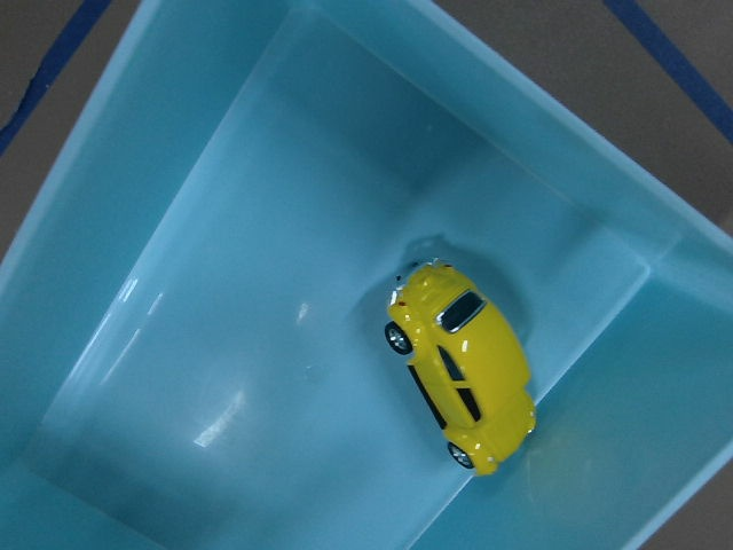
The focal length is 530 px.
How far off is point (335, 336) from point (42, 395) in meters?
0.152

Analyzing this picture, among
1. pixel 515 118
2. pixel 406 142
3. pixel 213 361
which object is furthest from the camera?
pixel 213 361

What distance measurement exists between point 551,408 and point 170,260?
0.214 metres

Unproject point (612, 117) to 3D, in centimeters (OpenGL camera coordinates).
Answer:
(12.1, 7.7, -26.1)

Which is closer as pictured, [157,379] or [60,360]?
[60,360]

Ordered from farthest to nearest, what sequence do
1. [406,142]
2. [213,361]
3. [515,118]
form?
1. [213,361]
2. [406,142]
3. [515,118]

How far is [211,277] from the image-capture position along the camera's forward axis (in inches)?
10.80

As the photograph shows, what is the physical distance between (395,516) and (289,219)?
183 mm

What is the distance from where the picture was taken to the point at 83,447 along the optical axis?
297 millimetres

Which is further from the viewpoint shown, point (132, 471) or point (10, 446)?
point (132, 471)

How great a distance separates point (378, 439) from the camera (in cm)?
29.6

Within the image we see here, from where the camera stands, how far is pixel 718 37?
25.1 cm

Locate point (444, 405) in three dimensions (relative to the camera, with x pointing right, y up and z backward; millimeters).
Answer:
(38, -64, -257)

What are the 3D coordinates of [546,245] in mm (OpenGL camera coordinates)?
(92, 14, -270)

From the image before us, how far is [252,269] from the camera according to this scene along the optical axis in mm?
273

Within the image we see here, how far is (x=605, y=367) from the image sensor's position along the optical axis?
10.50 inches

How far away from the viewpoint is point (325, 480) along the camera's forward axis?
0.303m

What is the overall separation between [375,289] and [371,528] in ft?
0.479

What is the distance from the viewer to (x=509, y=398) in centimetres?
25.5

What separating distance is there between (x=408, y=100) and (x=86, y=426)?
247 millimetres

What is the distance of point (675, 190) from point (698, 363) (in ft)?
0.308

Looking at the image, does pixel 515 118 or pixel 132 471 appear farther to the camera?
pixel 132 471

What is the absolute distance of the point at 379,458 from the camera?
29.9 cm
